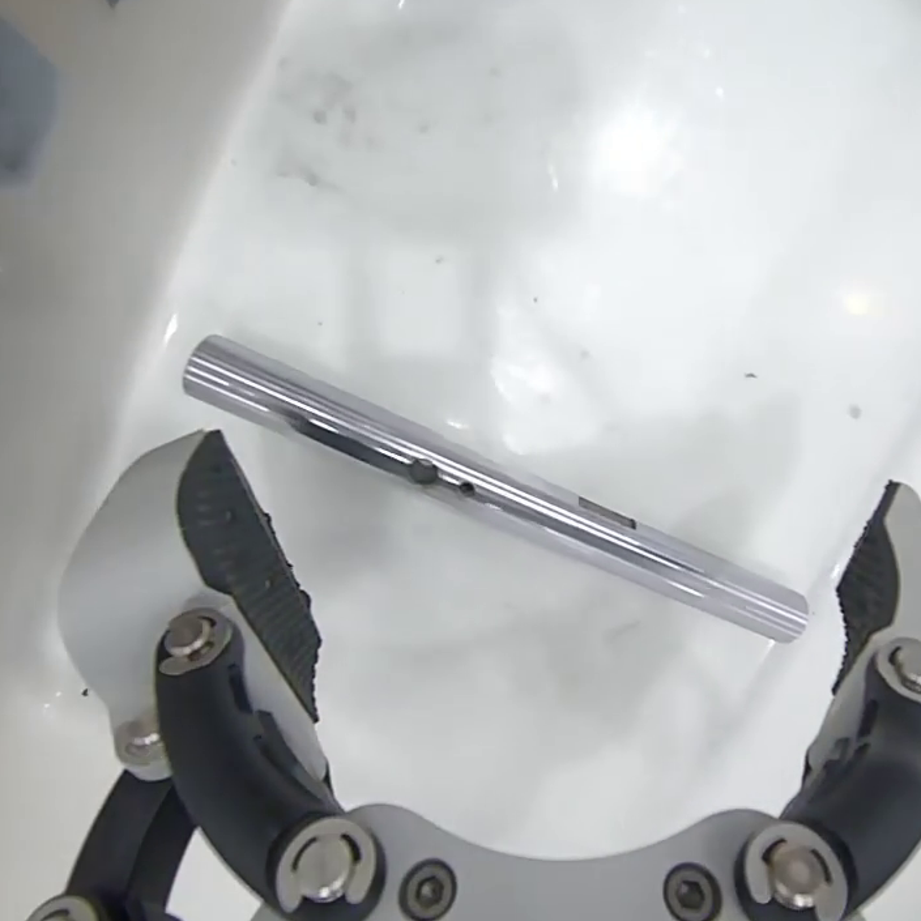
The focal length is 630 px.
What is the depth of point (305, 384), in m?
0.14
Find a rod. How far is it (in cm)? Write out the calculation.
Location: (491, 500)
Endpoints: (188, 358), (808, 622)
Apparent span = √((808 - 188)² + (622 - 358)²) = 674 px
True span ≈ 16.8 cm
Depth = focal length · true span / apparent span = 630 · 16.8 / 674 = 15.7 cm
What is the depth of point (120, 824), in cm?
7.4
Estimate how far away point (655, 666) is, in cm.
16.7
